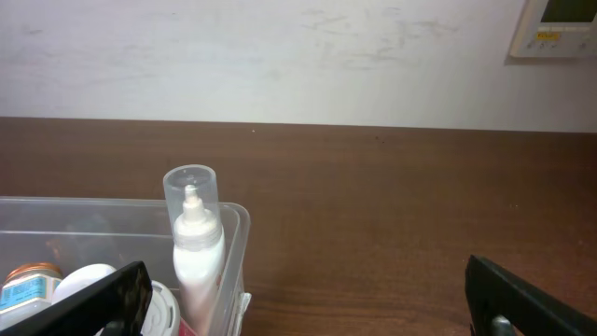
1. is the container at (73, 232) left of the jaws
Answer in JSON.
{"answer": true}
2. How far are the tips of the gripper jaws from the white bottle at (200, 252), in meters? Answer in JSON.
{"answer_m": 0.109}
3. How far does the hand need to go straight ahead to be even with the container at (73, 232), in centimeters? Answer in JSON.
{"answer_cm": 13.3}
